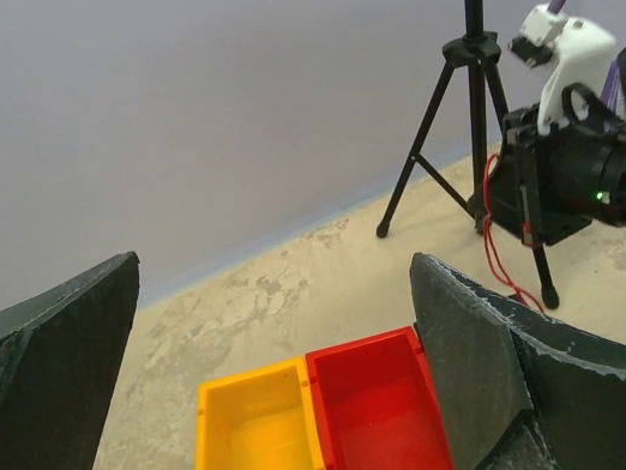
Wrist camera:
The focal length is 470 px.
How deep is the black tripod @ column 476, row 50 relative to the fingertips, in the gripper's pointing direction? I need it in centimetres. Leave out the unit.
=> 36.5
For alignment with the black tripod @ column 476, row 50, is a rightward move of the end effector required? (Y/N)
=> Y.
